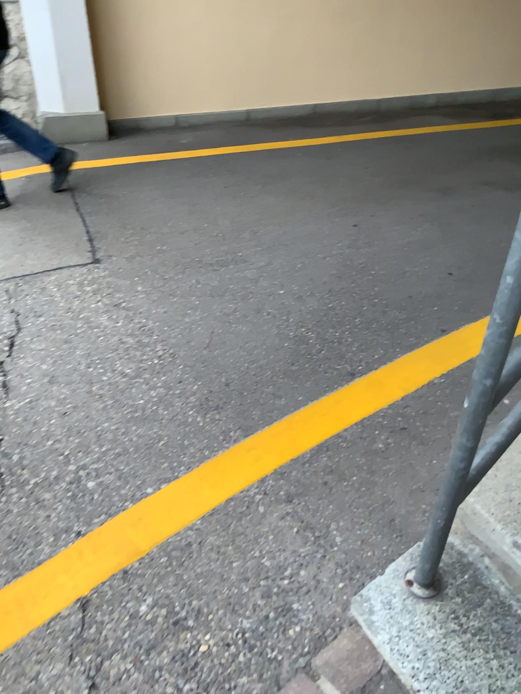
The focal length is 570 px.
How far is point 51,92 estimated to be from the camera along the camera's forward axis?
4.33 m

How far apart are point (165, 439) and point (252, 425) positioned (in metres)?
0.28

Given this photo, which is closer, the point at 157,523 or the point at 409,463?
the point at 157,523

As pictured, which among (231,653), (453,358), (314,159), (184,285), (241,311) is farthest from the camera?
(314,159)

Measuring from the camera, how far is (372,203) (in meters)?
3.49

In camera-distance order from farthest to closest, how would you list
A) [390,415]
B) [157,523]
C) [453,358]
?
[453,358] → [390,415] → [157,523]

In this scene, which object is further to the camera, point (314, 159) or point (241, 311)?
point (314, 159)

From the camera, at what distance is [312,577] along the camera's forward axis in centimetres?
141

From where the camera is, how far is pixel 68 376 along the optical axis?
6.82 ft

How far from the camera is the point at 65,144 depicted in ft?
14.4

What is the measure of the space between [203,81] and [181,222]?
221cm

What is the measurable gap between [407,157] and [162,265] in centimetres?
241

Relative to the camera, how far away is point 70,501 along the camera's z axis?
5.31ft

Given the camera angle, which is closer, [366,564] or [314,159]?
[366,564]

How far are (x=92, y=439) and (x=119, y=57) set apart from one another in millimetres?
3767

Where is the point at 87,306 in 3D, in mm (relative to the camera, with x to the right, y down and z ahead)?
(-746, -144, 2479)

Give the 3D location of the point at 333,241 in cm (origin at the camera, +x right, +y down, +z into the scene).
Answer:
(39, -52, 302)

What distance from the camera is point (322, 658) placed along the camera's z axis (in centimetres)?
124

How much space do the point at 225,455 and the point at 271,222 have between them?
181 cm

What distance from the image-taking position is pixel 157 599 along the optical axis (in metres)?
1.37

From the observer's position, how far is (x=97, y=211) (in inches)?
133

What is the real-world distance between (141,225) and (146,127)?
1.95 metres

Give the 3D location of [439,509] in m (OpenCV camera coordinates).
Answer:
(0.36, 0.34, 1.15)
